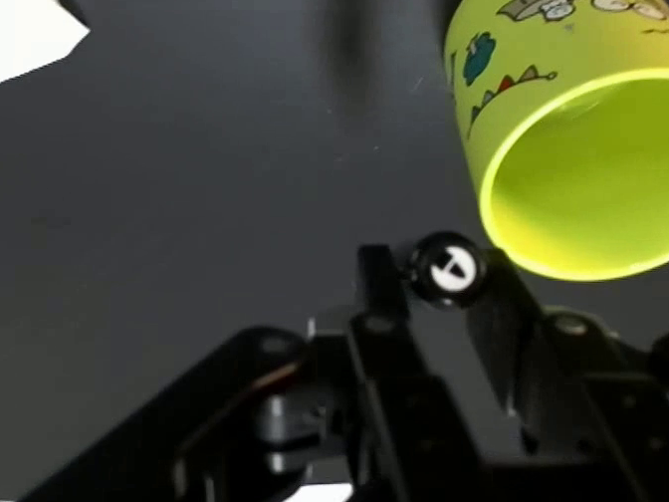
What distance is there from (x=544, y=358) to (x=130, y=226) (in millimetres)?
289

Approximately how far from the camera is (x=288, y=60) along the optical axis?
12.23 inches

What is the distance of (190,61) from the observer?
1.013ft

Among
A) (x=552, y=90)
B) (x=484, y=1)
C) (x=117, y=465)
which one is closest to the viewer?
(x=117, y=465)

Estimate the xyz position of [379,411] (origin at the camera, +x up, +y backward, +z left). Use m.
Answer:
(-0.021, -0.098, -0.006)

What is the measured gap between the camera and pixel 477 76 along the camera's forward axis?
0.256 metres

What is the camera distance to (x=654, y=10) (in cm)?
23.9

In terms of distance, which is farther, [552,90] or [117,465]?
[552,90]

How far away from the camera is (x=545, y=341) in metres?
0.126

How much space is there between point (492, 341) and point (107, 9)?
21.9 centimetres

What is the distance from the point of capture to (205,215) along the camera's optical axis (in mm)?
371

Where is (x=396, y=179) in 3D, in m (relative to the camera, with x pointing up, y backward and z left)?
(0.035, -0.360, -0.030)

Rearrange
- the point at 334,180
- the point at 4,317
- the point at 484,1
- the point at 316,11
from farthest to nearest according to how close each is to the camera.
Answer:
1. the point at 4,317
2. the point at 334,180
3. the point at 316,11
4. the point at 484,1

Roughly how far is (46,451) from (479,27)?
1.401 ft

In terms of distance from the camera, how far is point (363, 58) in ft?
1.022

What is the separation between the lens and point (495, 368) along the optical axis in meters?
0.153

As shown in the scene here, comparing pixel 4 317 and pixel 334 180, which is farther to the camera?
pixel 4 317

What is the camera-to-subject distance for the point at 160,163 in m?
0.347

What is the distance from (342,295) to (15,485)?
319 millimetres

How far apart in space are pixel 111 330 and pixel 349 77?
0.715 feet

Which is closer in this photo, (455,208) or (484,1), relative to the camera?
(484,1)

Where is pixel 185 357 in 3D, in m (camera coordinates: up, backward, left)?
(-0.066, -0.453, 0.093)

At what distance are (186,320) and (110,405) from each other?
10.5cm
